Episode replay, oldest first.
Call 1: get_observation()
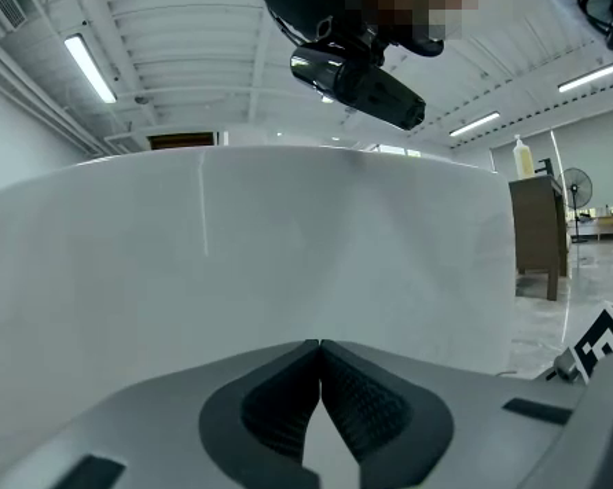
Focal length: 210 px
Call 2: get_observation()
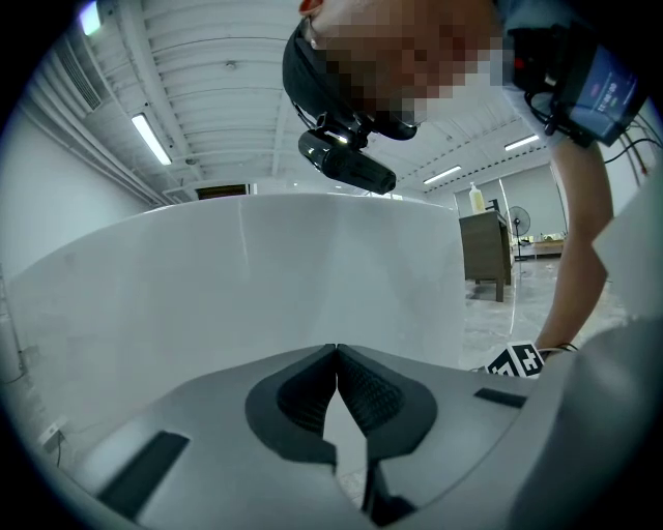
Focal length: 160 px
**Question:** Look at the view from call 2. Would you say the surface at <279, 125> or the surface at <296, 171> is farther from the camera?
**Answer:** Looks like the surface at <296, 171>.

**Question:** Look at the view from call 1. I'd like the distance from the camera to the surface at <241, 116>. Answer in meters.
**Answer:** Close to 3.28 m.

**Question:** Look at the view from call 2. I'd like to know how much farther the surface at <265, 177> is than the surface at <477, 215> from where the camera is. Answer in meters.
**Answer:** The surface at <265, 177> is farther by 2.16 m.

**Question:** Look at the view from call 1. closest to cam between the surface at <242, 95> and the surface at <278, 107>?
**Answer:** The surface at <242, 95> is closest.

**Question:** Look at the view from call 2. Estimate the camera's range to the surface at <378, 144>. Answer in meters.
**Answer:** Approximately 2.65 m.

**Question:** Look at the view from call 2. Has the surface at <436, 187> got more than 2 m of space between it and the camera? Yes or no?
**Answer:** Yes.

